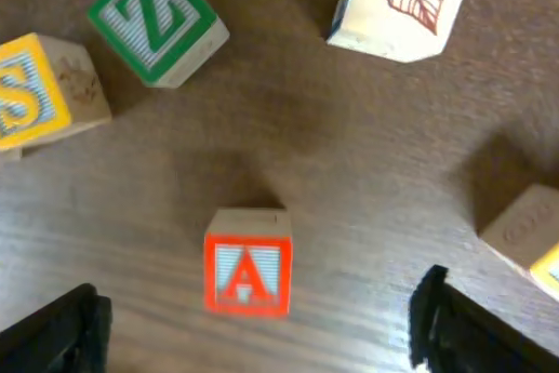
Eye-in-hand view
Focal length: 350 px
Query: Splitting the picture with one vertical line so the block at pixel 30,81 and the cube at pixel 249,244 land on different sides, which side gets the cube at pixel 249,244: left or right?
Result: right
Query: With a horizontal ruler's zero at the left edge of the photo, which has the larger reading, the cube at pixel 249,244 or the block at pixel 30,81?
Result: the cube
